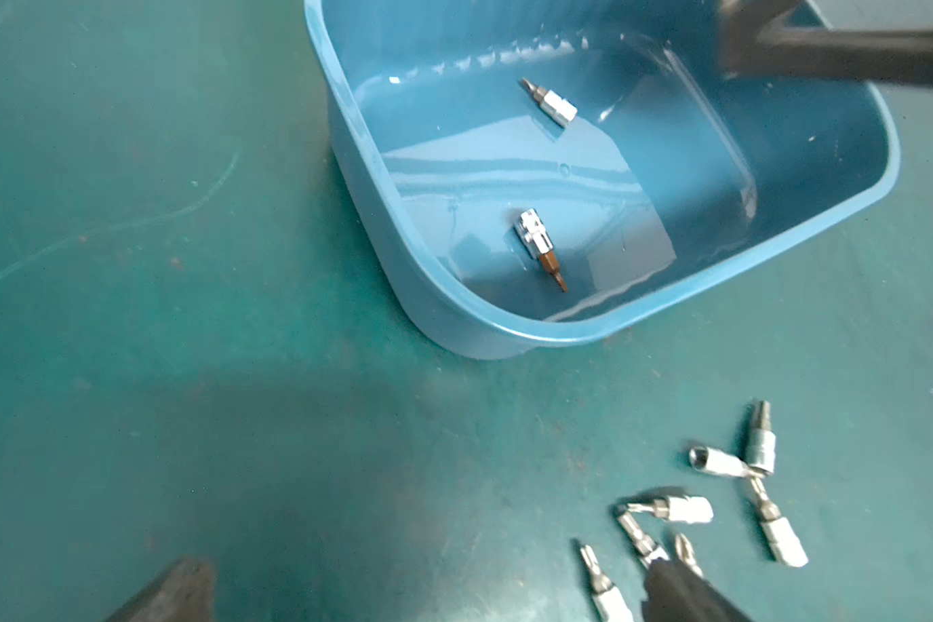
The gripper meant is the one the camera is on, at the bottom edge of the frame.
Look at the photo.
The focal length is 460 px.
Prompt: Where is the blue storage box @ [696, 170] vertically relative to where my hand is pointing, in the wrist camera image?
Response: up: 49mm

Prompt: What's the camera's distance to the blue storage box @ [696, 170]?
Response: 251mm

Prompt: Could you tell me how far to the left or right the blue storage box @ [696, 170] is from the fingers?
Response: right: 147mm

